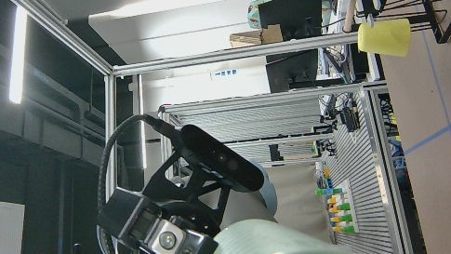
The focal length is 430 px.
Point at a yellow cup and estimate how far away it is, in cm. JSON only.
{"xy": [388, 37], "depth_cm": 83.0}
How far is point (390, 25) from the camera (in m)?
0.832
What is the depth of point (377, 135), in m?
1.837
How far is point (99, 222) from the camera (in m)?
0.276
